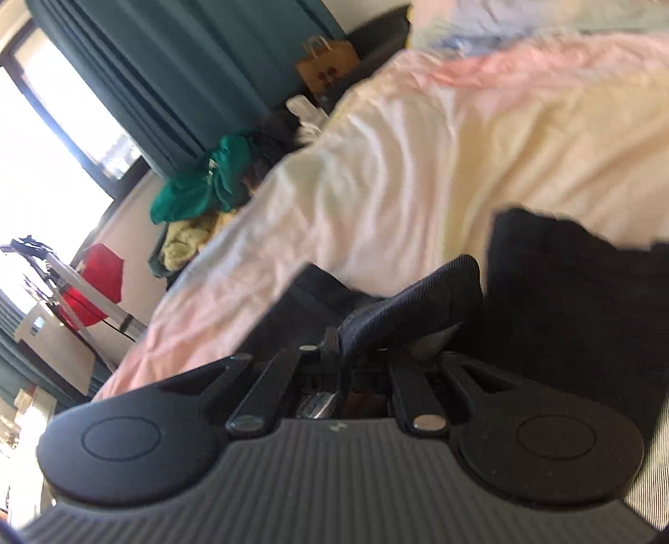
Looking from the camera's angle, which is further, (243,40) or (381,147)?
(243,40)

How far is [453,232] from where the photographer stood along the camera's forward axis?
0.242m

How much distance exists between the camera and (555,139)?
0.758 feet

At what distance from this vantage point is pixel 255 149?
109.4 centimetres

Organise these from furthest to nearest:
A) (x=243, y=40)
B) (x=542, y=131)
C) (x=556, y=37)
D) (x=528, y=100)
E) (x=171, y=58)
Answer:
(x=243, y=40), (x=171, y=58), (x=556, y=37), (x=528, y=100), (x=542, y=131)

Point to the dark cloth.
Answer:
(577, 293)

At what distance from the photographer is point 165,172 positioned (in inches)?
50.03

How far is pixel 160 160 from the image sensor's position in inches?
48.92

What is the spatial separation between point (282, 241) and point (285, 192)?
3.31 inches

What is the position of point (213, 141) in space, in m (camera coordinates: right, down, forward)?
(-0.618, -0.577, 1.358)

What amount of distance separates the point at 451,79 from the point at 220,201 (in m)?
0.986

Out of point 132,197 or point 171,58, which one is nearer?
point 171,58

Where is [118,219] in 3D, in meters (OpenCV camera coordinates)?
(-1.137, -0.208, 1.299)

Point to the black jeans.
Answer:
(418, 301)

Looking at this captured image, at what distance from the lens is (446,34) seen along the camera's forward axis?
21.98 inches

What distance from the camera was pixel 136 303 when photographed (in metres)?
1.395

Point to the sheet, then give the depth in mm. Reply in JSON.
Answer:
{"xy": [418, 168], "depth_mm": 327}

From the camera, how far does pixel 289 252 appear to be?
374 millimetres

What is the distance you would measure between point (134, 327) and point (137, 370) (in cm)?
68.9

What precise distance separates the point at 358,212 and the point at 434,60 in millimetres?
394
